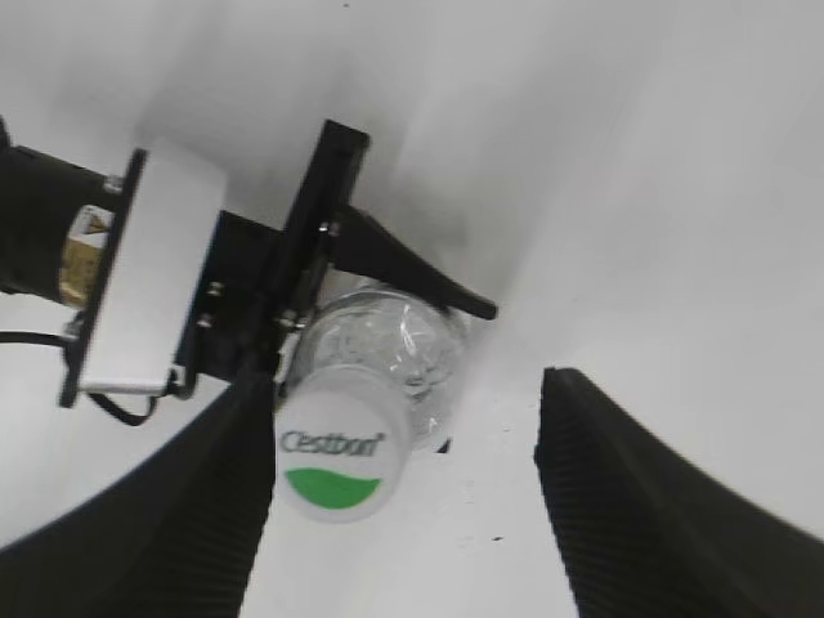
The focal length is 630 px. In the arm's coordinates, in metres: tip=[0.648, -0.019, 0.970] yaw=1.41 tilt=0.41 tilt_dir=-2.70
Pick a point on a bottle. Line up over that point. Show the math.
Bottle: pixel (365, 406)
Spot straight below the gripper: (409, 417)
Error right in the picture ≈ -0.003 m
Error up in the picture ≈ 0.008 m
Picture right, in the arm's axes = (cos(yaw), sin(yaw)) = (cos(1.41), sin(1.41)) = (0.160, 0.987)
Picture up, in the arm's axes = (-sin(yaw), cos(yaw)) = (-0.987, 0.160)
Move = error right × picture right + error up × picture up = -0.003 × (0.160, 0.987) + 0.008 × (-0.987, 0.160) = (-0.008, -0.002) m
New position = tip + move = (0.648, -0.019) + (-0.008, -0.002) = (0.640, -0.021) m
Distance to move = √((-0.008)² + (-0.002)²) = 0.008 m
Lined up already (within 0.02 m)? 0.008 < 0.02, so yes
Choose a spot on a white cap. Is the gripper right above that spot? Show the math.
White cap: pixel (341, 428)
Spot straight below the gripper: (409, 417)
Error right in the picture ≈ -0.007 m
Error up in the picture ≈ 0.005 m
Picture right, in the arm's axes = (cos(yaw), sin(yaw)) = (cos(1.41), sin(1.41)) = (0.160, 0.987)
Picture up, in the arm's axes = (-sin(yaw), cos(yaw)) = (-0.987, 0.160)
Move = error right × picture right + error up × picture up = -0.007 × (0.160, 0.987) + 0.005 × (-0.987, 0.160) = (-0.006, -0.006) m
New position = tip + move = (0.648, -0.019) + (-0.006, -0.006) = (0.642, -0.025) m
Distance to move = √((-0.006)² + (-0.006)²) = 0.008 m
Lined up (within 0.02 m)? 0.008 < 0.02, so yes
